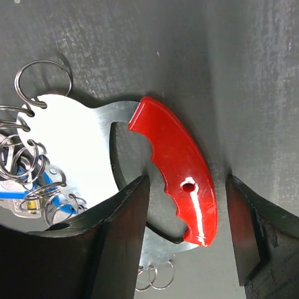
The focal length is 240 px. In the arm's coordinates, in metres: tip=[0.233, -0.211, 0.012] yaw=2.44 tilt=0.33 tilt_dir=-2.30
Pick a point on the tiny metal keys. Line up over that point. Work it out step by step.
Tiny metal keys: at (27, 208)
Where the gripper would land: (186, 181)
Gap right in the picture ≈ -0.109 m
Gap up in the picture ≈ -0.024 m
Picture right, in the arm's axes = (cos(yaw), sin(yaw)) = (cos(2.44), sin(2.44)) = (-0.764, 0.645)
Picture up, in the arm's axes = (-sin(yaw), cos(yaw)) = (-0.645, -0.764)
Move = gap right · picture right + gap up · picture up = -0.109 · (-0.764, 0.645) + (-0.024) · (-0.645, -0.764) = (0.099, -0.052) m
New position = tip + move = (0.233, -0.211) + (0.099, -0.052) = (0.332, -0.263) m
Length of the move = √(0.099² + (-0.052)²) = 0.112 m
Already lined up (within 0.02 m)? 0.112 ≥ 0.02, so no
